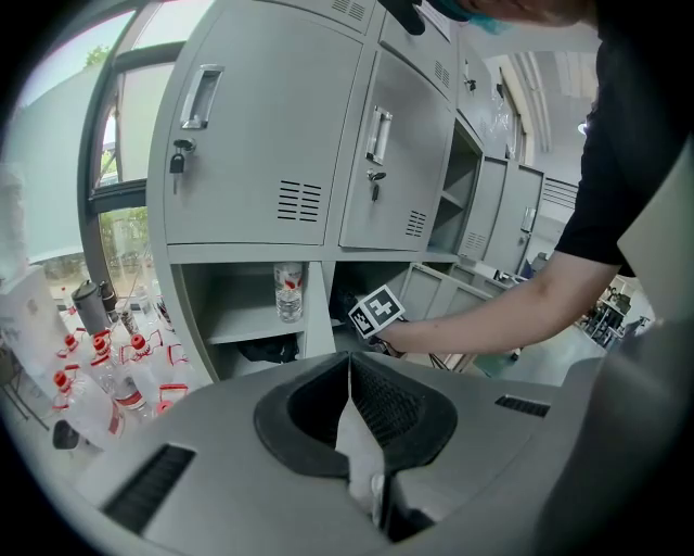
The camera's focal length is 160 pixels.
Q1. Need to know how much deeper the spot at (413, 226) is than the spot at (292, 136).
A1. The depth of the spot at (413, 226) exceeds that of the spot at (292, 136) by 195 millimetres.

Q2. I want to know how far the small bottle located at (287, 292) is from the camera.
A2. From where the picture was taken, the small bottle located at (287, 292) is about 382 millimetres away.

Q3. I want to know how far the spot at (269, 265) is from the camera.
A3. Along the camera's viewing axis, the spot at (269, 265) is 639 millimetres out.

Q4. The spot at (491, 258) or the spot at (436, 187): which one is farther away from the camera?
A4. From the camera's viewpoint, the farther of the spot at (491, 258) and the spot at (436, 187) is the spot at (491, 258).

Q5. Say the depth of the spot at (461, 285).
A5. From where the picture was taken, the spot at (461, 285) is about 356 millimetres away.

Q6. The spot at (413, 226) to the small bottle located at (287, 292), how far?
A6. The Euclidean distance from the spot at (413, 226) to the small bottle located at (287, 292) measures 354 millimetres.

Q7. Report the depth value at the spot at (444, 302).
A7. The spot at (444, 302) sits 397 millimetres from the camera.

